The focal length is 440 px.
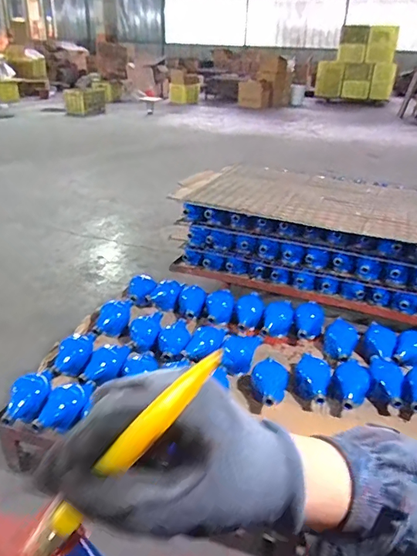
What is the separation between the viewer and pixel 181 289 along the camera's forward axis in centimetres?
155.4

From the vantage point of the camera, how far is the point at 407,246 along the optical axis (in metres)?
1.439

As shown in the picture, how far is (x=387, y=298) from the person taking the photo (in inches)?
62.61

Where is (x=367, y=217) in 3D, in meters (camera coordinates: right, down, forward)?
(0.582, -0.222, 1.629)

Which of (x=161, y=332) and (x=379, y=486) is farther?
(x=161, y=332)

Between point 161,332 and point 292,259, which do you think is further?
point 292,259

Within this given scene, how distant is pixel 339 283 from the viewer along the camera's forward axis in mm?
1641

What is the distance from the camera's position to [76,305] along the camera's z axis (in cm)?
195.7

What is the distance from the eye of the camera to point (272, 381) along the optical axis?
3.705 ft

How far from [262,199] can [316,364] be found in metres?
0.749

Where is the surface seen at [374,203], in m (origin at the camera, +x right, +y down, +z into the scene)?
(0.671, -0.302, 1.801)

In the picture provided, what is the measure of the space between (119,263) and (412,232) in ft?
4.676

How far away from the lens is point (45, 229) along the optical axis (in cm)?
272.2

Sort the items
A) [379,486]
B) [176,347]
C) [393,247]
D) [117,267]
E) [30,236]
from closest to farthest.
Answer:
[379,486] < [176,347] < [393,247] < [117,267] < [30,236]

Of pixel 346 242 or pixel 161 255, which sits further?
pixel 161 255

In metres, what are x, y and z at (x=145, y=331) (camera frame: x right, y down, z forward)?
(-0.182, 0.155, 1.285)

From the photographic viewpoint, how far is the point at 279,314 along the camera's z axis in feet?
4.597

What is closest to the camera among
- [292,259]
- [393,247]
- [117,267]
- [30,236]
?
[393,247]

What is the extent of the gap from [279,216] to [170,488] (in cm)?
142.7

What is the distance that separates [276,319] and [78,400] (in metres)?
0.658

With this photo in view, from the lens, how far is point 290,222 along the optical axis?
5.050 feet

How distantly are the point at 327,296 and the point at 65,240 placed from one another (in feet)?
5.114

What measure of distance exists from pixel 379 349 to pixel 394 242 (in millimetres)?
375
